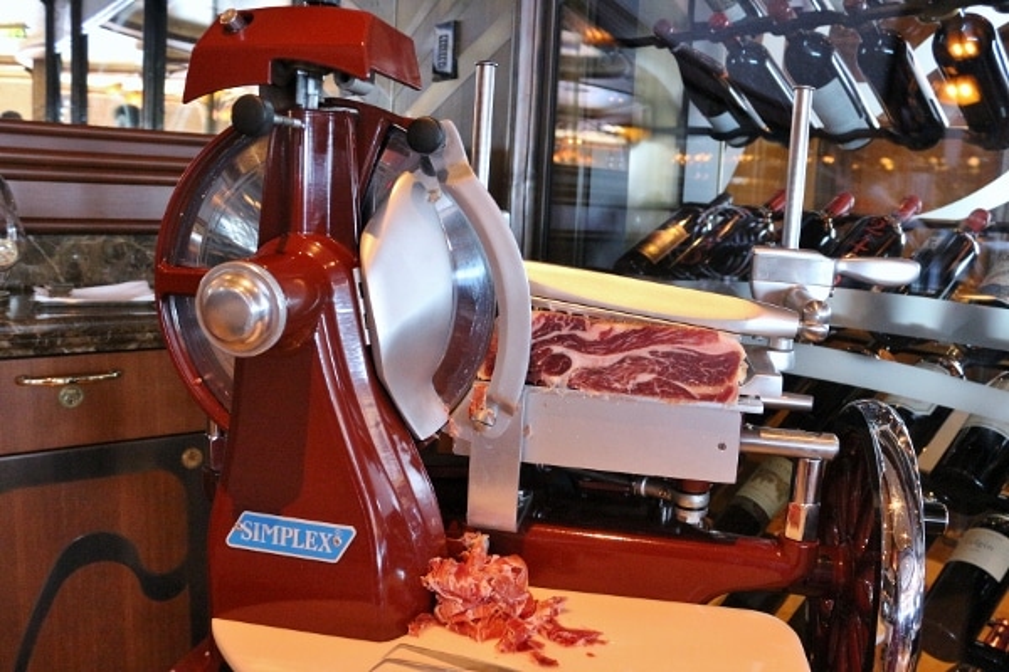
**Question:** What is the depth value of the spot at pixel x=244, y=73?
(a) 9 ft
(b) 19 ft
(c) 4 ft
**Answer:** (c) 4 ft

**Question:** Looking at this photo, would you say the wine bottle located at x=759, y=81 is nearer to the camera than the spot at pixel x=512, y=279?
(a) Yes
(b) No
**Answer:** (b) No

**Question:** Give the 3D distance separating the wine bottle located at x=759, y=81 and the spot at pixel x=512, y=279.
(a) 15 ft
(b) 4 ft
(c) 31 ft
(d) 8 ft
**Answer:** (b) 4 ft

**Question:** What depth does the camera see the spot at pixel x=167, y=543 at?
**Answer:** 6 ft.

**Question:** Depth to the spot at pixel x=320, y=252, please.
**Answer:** 4 ft.

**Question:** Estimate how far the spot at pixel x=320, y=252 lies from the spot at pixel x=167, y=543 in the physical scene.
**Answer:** 3 ft.

